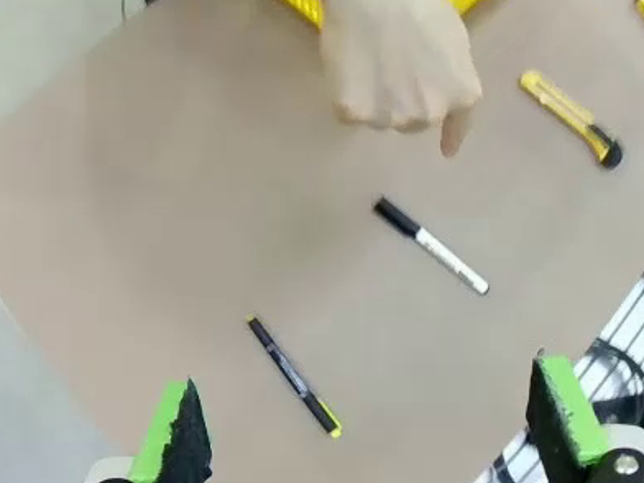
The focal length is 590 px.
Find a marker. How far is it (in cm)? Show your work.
Position in the image: (385, 207)
Endpoints: (377, 202), (486, 288)
Size in the image = √((486 - 377)² + (288 - 202)²) = 139 px
True size ≈ 13.5 cm
Distance from the camera = focal length · true size / size in the image = 590 · 13.5 / 139 = 57.3 cm
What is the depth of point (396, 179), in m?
0.582
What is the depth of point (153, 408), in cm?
49.8
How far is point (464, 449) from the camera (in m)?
0.506
